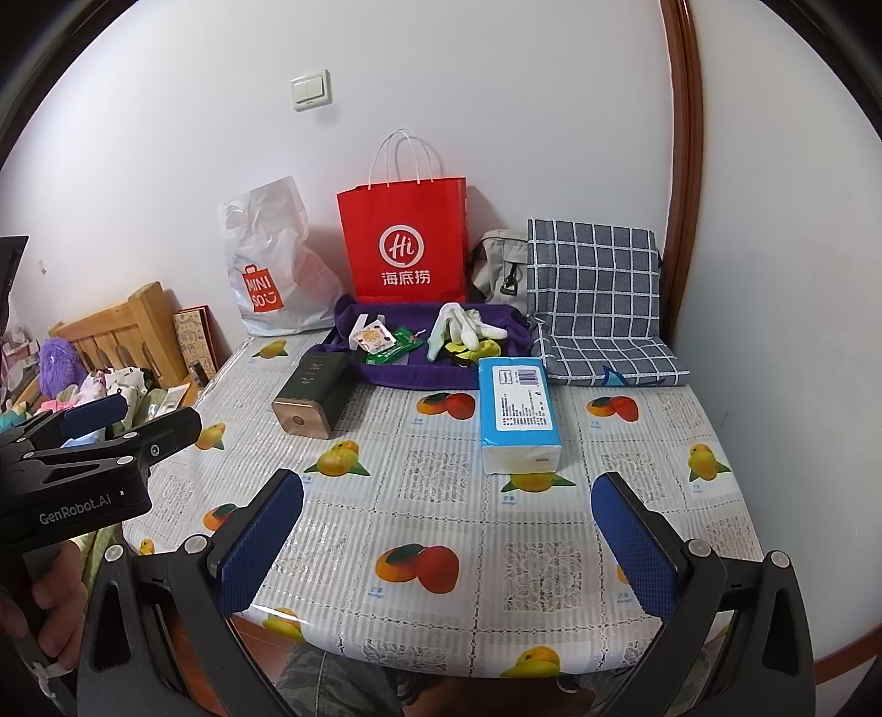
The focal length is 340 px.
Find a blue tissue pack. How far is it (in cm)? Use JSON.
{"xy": [519, 422], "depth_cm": 37.4}
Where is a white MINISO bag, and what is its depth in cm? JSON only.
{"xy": [270, 271], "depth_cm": 55.1}
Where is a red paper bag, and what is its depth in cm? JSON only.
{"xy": [405, 239], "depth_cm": 59.1}
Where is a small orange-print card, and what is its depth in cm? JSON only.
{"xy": [371, 338], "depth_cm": 57.3}
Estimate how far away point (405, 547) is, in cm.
31.9
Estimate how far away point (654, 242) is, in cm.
53.0
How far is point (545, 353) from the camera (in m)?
0.52
